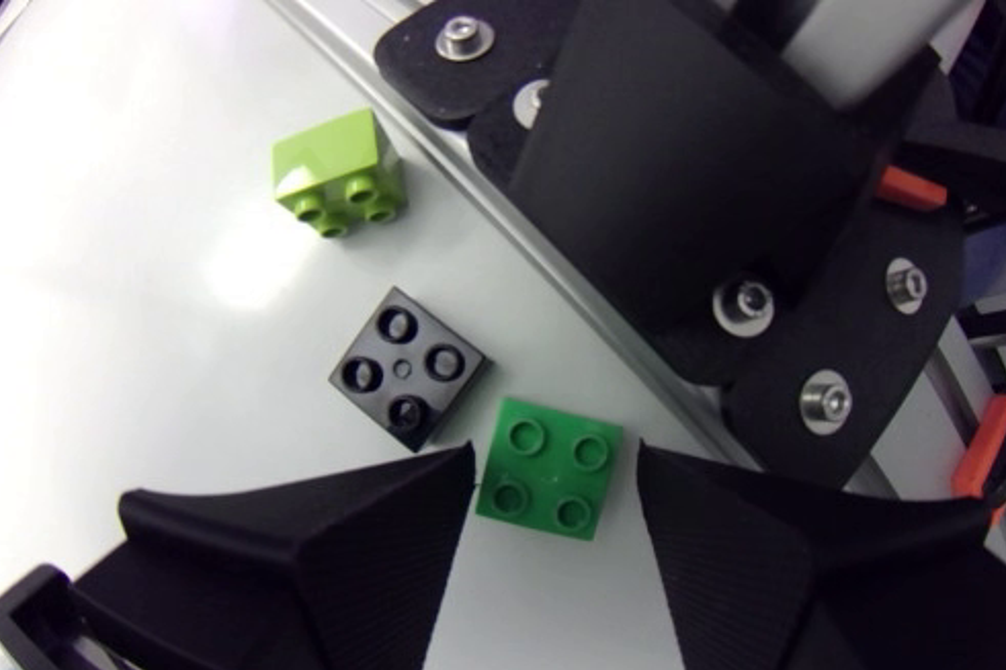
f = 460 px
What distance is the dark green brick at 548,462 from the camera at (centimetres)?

11.3 cm from the camera.

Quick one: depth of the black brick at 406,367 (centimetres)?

Roughly 11.5 cm from the viewpoint.

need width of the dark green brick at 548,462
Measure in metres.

It's about 0.031 m across.

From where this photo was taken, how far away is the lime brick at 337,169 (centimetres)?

Maybe 10.7 cm.

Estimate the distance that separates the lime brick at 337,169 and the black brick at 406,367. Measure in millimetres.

Roughly 56 mm in a straight line.

